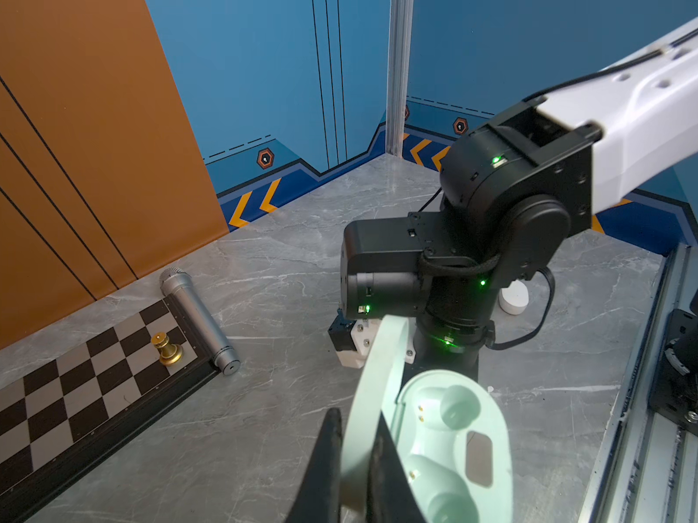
Measured from the camera, the closer of the surface at 42,422 and the surface at 419,242 is the surface at 419,242.
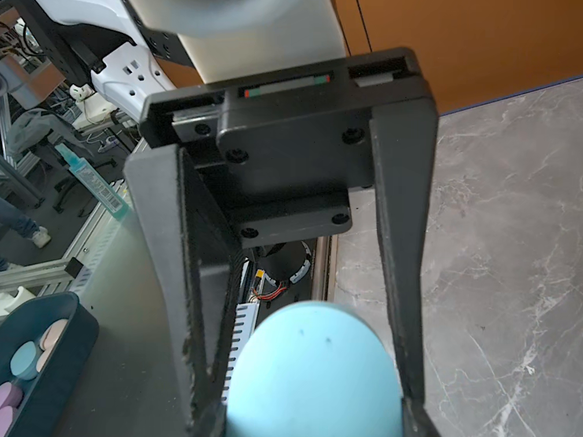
Measured from the camera, the closer of the surface at 472,428 and the surface at 183,126 is the surface at 183,126.
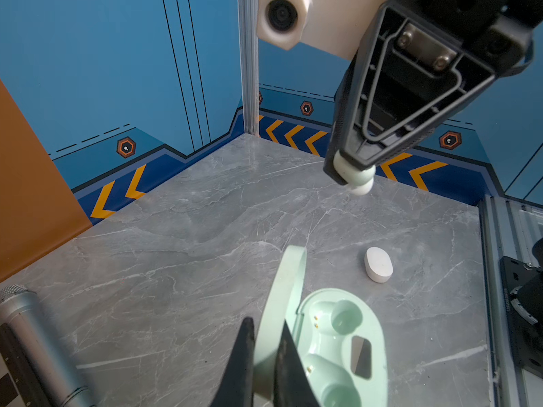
Measured from the camera, the closer of the surface at 23,210 and the surface at 444,59 is the surface at 444,59.
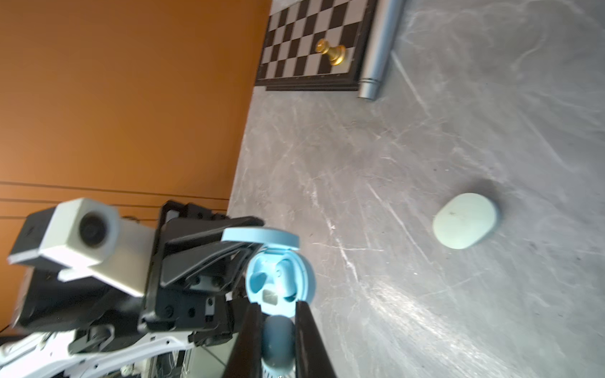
Measured from the camera, the closer of the surface at 463,208 and the surface at 164,94 is the surface at 463,208.
